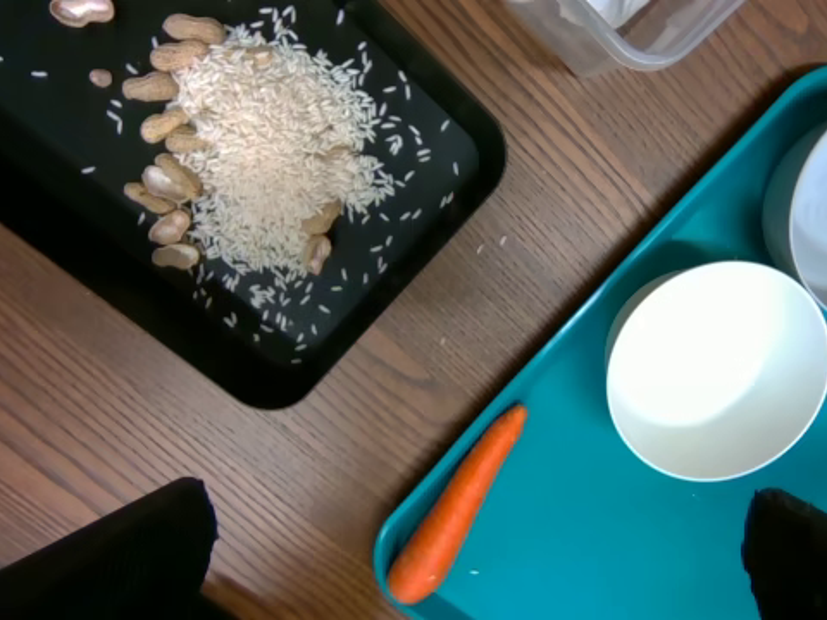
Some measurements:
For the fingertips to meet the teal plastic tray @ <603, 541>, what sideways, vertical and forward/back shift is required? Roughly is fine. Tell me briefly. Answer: Shift 0.08 m right, 0.22 m down and 0.19 m forward.
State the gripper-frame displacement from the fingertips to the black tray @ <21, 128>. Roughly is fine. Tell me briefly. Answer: Head 0.23 m left, 0.03 m up and 0.22 m forward.
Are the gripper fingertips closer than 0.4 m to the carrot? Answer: Yes.
